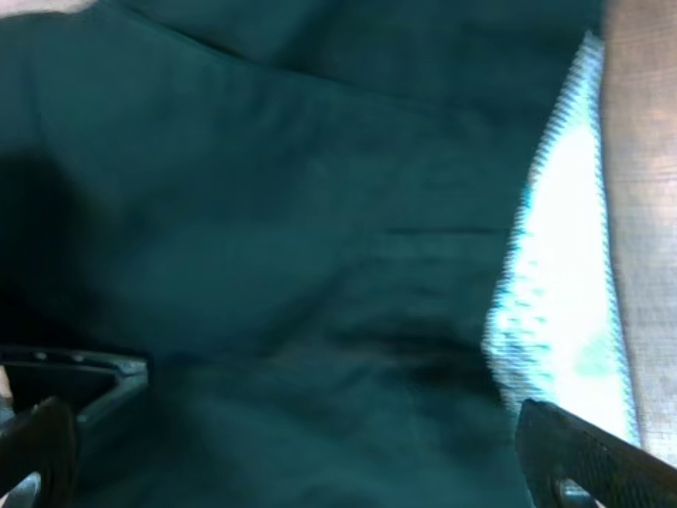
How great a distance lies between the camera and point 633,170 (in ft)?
0.629

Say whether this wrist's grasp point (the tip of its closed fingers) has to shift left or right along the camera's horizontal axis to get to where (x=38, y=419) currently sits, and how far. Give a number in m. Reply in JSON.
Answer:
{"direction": "left", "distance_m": 0.046}

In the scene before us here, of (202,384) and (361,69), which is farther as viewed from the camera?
(202,384)

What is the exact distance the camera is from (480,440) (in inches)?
8.25

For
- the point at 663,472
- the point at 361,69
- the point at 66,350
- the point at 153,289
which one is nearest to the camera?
the point at 663,472

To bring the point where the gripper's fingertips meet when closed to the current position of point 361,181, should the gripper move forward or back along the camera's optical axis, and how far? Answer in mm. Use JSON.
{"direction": "forward", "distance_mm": 107}

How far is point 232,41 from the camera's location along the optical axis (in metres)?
0.201

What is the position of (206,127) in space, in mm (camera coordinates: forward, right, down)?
(208, -61, -59)

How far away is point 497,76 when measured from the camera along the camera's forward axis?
189 mm

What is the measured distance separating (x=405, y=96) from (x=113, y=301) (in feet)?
0.561

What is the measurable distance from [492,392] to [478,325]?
0.031m

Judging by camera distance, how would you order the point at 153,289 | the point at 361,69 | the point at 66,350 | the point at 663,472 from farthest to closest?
the point at 153,289 → the point at 361,69 → the point at 66,350 → the point at 663,472

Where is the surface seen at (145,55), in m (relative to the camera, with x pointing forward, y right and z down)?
(0.207, -0.090, -0.093)

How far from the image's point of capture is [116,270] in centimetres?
22.2

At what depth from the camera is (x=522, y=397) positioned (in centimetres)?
20.7

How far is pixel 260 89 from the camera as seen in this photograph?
0.202 meters

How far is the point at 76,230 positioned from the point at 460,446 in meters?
0.213

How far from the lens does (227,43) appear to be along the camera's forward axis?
20.2cm

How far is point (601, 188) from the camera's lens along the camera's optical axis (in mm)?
193

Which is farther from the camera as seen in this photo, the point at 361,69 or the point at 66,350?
the point at 361,69

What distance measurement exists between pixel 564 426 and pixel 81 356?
0.175 metres

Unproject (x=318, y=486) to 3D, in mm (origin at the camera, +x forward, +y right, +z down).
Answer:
(228, -10, 116)

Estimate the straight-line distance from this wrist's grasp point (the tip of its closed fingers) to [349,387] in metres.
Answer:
0.127

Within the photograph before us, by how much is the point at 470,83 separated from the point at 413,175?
43 millimetres

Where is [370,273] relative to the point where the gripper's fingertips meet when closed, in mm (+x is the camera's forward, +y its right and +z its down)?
(112, 21, -26)

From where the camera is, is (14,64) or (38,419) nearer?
(38,419)

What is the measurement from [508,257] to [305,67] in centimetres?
12.0
